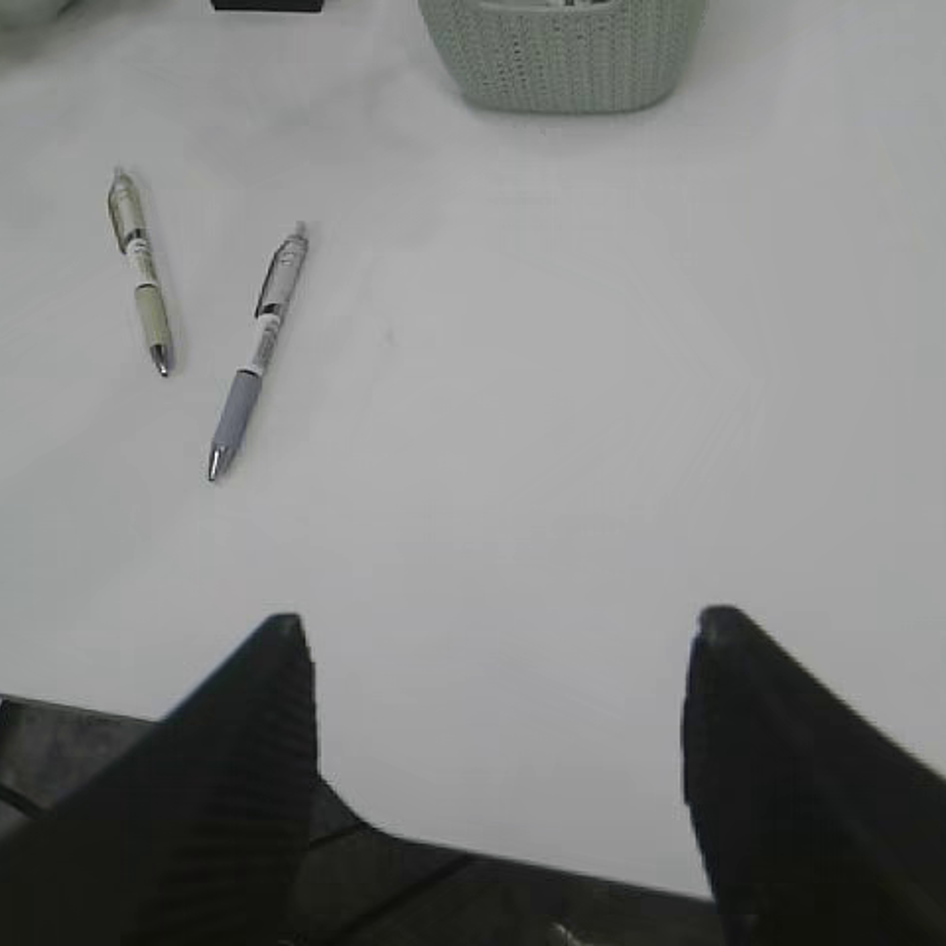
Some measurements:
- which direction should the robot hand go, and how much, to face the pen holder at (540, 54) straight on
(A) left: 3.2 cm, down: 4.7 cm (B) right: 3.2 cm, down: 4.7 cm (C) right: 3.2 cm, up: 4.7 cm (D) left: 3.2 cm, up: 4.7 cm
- C
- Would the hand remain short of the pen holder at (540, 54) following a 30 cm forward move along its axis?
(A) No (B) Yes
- B
